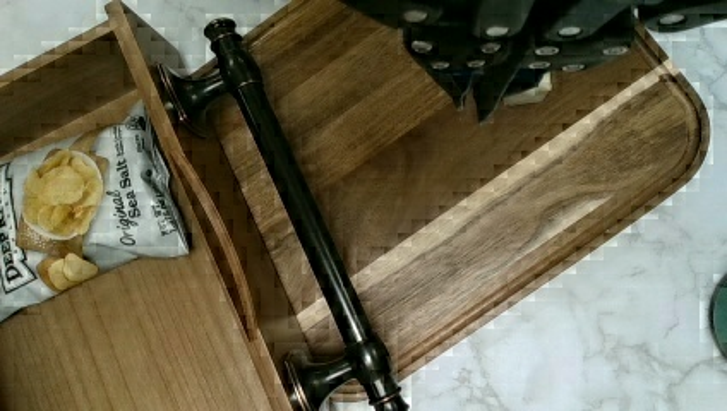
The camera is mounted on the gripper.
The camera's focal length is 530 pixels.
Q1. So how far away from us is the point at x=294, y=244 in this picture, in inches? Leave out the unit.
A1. 17.4

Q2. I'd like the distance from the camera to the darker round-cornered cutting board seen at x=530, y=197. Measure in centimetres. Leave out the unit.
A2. 42.6

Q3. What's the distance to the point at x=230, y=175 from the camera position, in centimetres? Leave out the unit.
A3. 43.7

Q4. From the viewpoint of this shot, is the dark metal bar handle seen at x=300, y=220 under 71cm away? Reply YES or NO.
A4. YES

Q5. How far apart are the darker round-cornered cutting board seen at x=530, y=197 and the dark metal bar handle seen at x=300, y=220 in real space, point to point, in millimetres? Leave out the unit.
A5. 186

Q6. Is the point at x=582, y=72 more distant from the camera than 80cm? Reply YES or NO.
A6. NO

